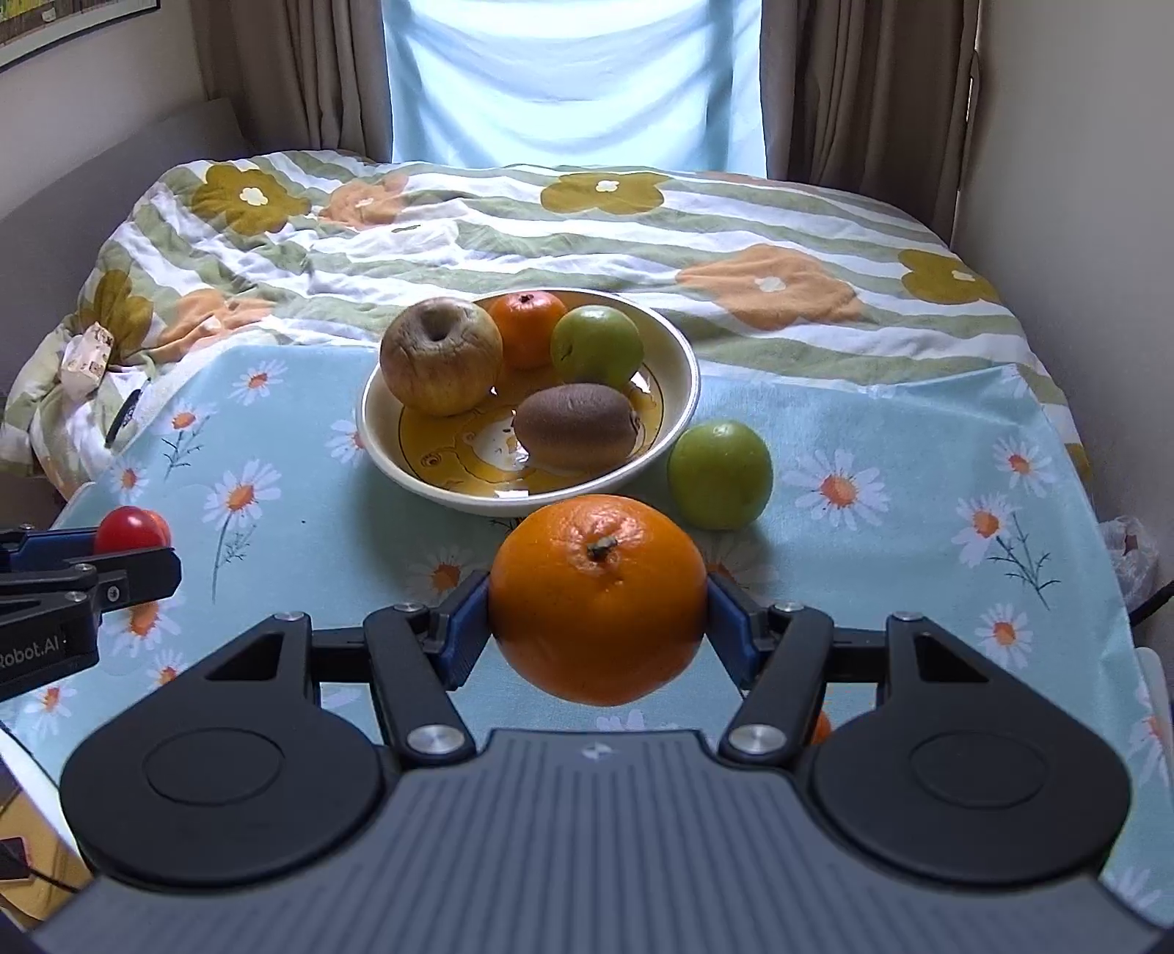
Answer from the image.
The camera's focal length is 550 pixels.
A list sorted from nearest to farthest from the camera puts the big orange seen at <596, 584> before the green apple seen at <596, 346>. Is that order correct or wrong?
correct
In a re-render with exponential distance fog, which would show weaker contrast, the big orange seen at <596, 584> or the green apple?
the green apple
